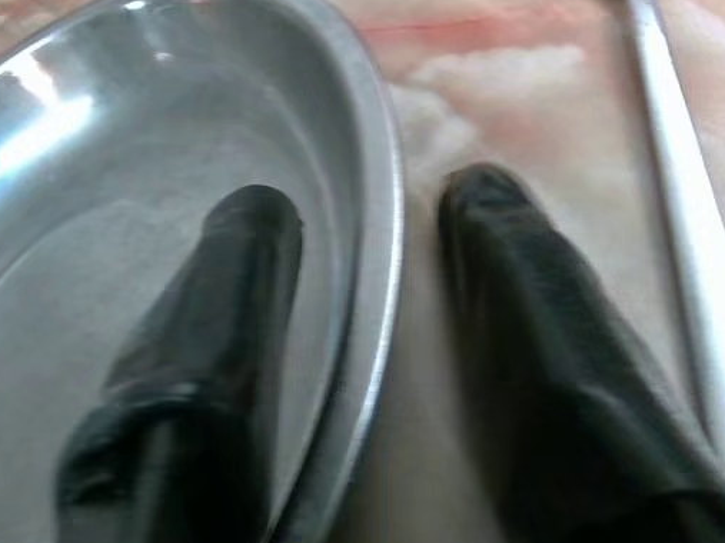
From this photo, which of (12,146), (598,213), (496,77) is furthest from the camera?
(12,146)

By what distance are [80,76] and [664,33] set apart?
15.7 cm

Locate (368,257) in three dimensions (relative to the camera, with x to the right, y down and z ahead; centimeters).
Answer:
(0.1, -0.2, 8.0)

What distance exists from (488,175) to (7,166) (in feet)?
0.501

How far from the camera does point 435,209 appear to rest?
0.357ft

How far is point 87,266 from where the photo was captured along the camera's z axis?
153mm

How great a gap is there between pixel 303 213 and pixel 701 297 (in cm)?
7.6

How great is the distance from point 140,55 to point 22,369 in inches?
3.68

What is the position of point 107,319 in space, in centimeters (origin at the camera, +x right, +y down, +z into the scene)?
(-6.3, 1.2, 13.9)

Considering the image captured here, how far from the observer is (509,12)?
13.1 cm

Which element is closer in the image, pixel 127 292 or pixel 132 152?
pixel 127 292

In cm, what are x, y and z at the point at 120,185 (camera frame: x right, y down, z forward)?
(-7.0, -2.5, 16.4)

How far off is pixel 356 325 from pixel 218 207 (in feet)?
0.104

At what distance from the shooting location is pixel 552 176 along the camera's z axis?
10.2 centimetres

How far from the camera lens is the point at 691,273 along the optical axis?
84mm

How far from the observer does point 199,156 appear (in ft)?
0.501

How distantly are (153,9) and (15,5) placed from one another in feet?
0.637

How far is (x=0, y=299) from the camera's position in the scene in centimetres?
16.4

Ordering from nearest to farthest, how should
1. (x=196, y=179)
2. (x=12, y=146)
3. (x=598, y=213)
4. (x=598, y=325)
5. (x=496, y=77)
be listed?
1. (x=598, y=325)
2. (x=598, y=213)
3. (x=496, y=77)
4. (x=196, y=179)
5. (x=12, y=146)

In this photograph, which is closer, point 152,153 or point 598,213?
point 598,213

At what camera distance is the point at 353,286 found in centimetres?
8.1

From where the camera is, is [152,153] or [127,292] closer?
[127,292]

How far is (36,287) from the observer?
15.9 centimetres
